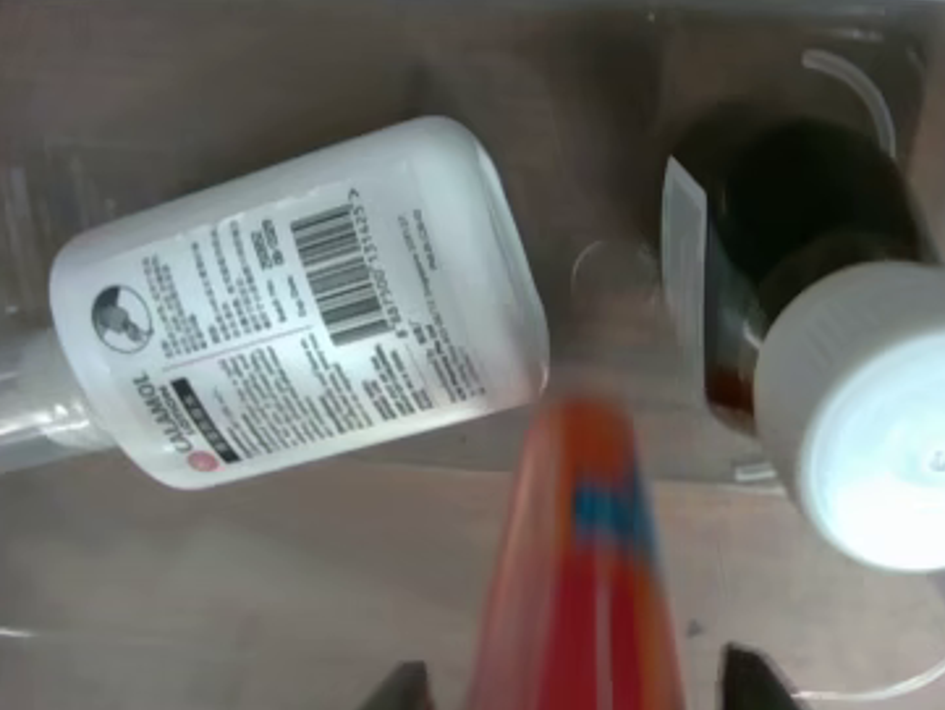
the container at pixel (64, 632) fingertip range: 21.8 centimetres
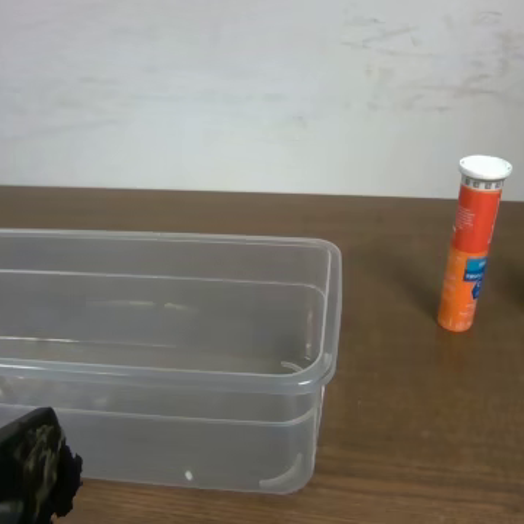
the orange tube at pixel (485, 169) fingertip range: 27.2 centimetres
